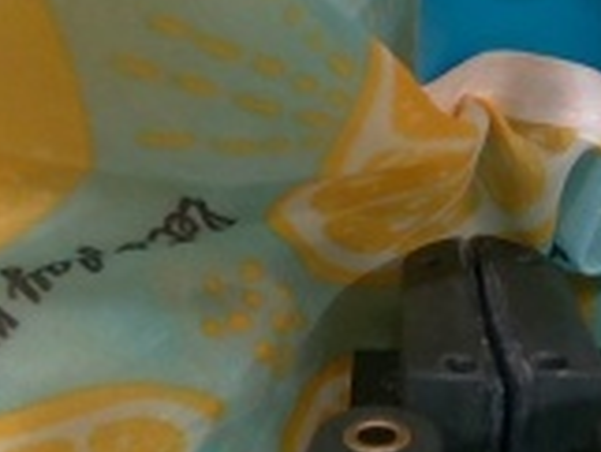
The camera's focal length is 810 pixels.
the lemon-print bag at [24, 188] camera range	94 millimeters
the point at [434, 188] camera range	101 millimeters
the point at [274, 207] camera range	97 millimeters
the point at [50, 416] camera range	98 millimeters
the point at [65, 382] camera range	98 millimeters
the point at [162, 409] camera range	99 millimeters
